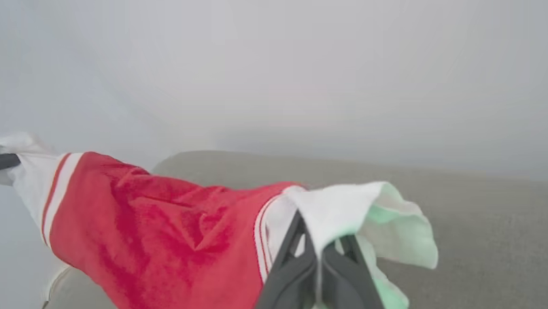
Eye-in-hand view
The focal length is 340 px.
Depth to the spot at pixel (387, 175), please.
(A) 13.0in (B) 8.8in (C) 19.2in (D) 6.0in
C
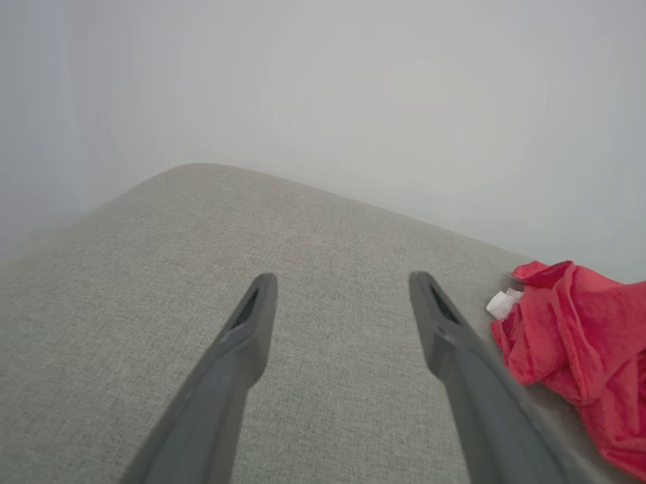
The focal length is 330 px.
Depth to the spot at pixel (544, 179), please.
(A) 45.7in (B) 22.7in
B
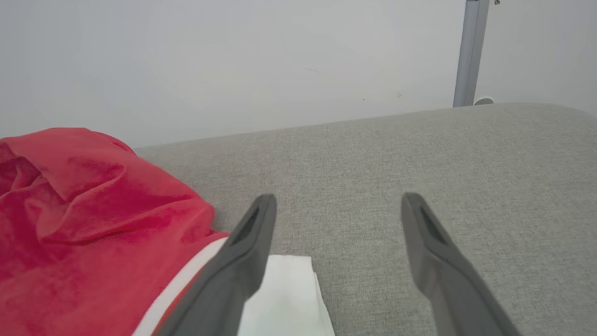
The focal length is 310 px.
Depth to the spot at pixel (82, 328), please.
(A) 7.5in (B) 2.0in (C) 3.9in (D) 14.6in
A
